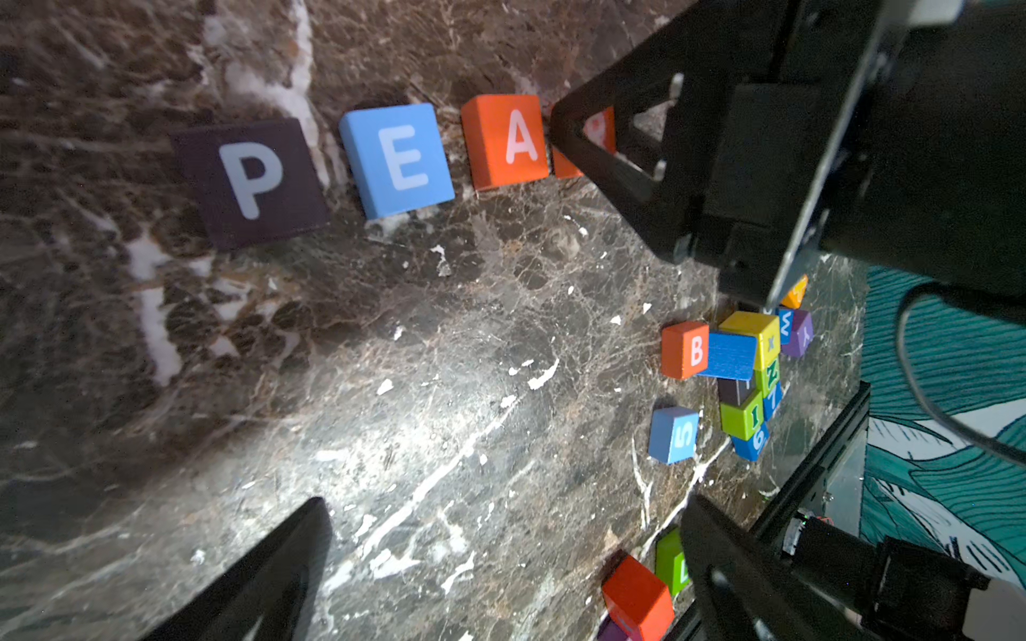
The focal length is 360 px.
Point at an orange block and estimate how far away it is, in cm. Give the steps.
Location: (504, 134)
Edges: (466, 145), (543, 132)
Apparent size = √((543 − 466)² + (145 − 132)²) = 78 px
Physical size ≈ 3.2 cm
Depth = focal length × physical size ÷ apparent size = 360 × 3.2 ÷ 78 = 14.8 cm
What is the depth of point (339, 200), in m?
0.122
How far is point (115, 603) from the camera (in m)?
0.102
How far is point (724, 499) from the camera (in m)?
0.318
